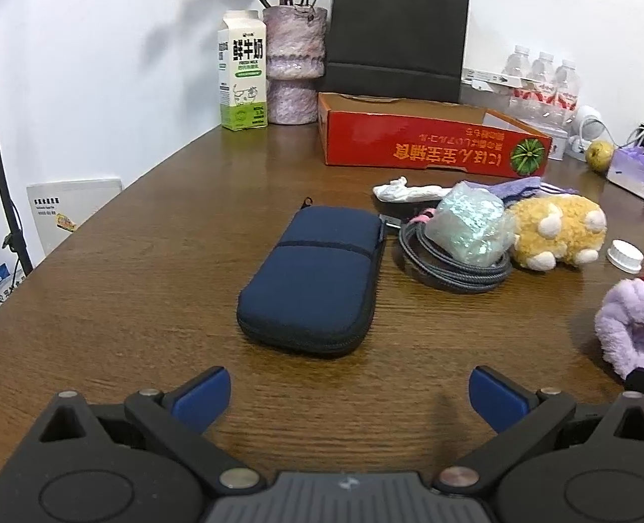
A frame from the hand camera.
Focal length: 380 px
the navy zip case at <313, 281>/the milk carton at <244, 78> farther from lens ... the milk carton
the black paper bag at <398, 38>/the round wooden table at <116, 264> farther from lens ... the black paper bag
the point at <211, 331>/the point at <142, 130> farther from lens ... the point at <142, 130>
